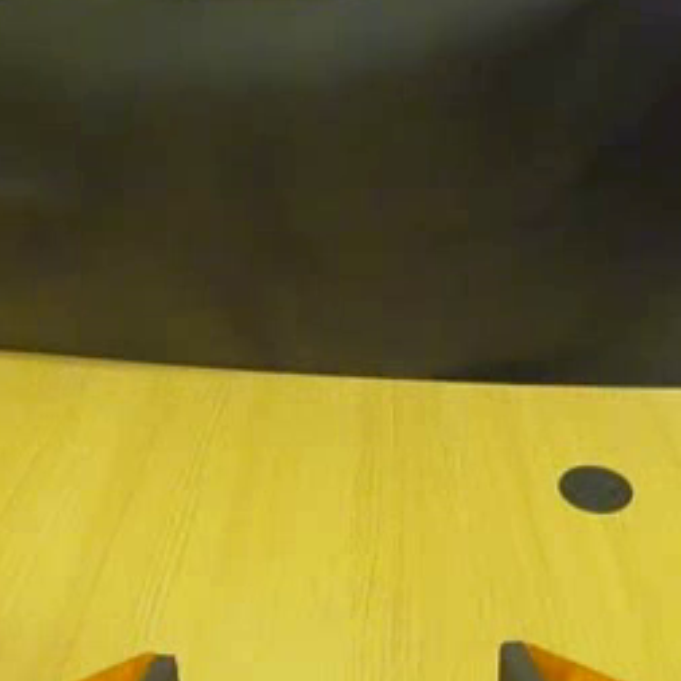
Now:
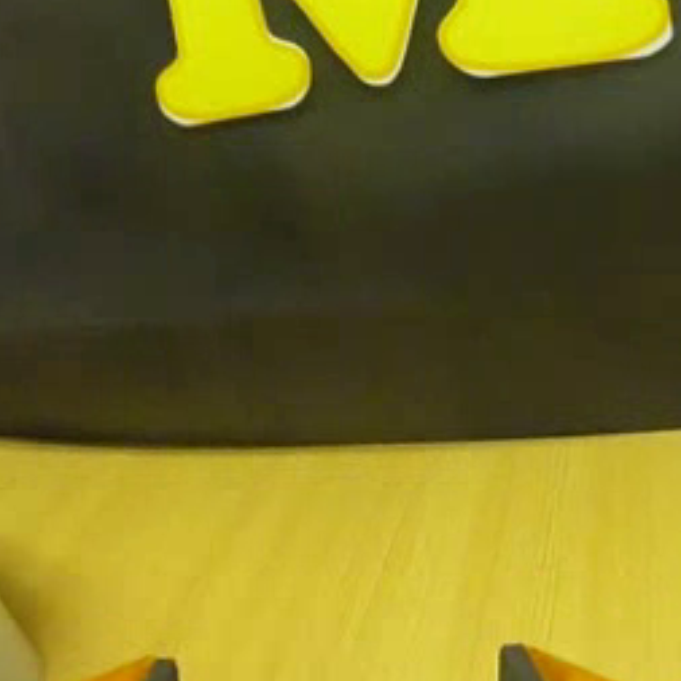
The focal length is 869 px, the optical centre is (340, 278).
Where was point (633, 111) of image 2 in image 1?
[331, 38]
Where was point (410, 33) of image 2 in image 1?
out of view
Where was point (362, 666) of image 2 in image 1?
out of view
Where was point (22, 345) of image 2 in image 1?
out of view
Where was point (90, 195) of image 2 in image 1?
out of view
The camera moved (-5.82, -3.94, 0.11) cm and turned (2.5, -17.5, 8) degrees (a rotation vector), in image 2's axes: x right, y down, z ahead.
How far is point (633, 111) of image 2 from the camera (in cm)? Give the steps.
In image 1: (331, 38)
Lens distortion: too large to triangulate
Depth ≈ 54.5 cm
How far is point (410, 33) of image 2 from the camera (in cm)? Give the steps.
In image 1: out of view, so can't triangulate
Depth ≈ 55.8 cm
